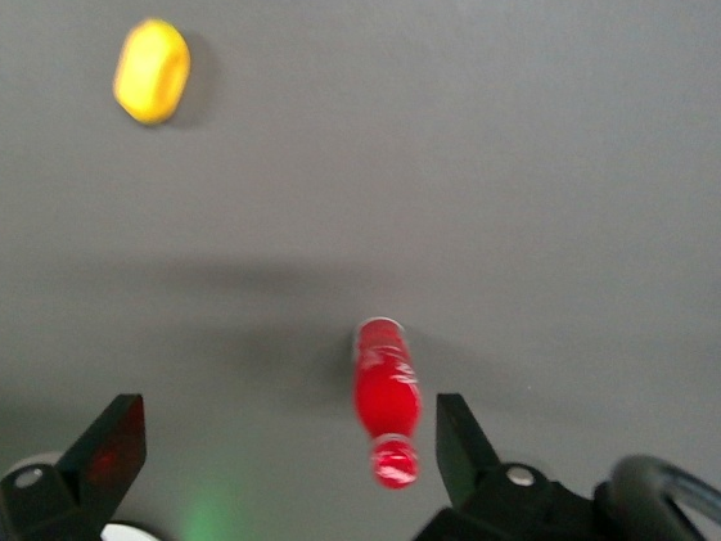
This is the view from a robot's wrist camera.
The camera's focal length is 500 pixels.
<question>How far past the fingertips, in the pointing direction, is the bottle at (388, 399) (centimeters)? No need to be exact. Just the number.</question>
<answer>18</answer>
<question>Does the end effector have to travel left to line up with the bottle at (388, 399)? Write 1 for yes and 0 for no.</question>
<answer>0</answer>
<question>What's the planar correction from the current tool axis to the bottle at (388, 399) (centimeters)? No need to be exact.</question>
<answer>right by 6, down by 9</answer>
